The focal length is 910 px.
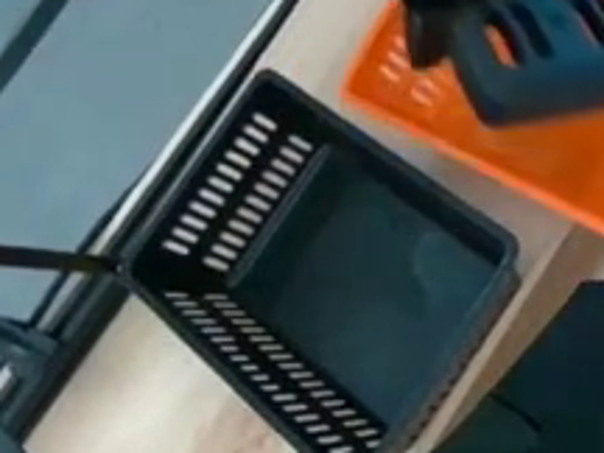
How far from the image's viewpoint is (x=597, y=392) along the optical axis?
0.072 meters

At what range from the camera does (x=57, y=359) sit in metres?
0.562

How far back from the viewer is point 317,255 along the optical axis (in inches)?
17.62

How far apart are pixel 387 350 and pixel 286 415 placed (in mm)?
64

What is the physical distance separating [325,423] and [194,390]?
0.159m

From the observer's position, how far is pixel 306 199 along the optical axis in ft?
1.486

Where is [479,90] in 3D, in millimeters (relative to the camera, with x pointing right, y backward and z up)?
(51, -257, 39)

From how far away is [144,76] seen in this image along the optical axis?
1893 mm

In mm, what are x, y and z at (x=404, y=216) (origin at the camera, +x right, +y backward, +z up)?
(48, -425, 4)

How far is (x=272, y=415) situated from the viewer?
14.40 inches

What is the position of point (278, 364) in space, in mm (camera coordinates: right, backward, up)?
(-8, -415, -60)

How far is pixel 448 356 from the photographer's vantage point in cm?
35.8

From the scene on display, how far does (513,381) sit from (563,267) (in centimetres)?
36.2

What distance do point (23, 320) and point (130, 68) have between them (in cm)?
140.3

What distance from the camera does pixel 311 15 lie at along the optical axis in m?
0.519

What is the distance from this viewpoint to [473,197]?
41.8 centimetres
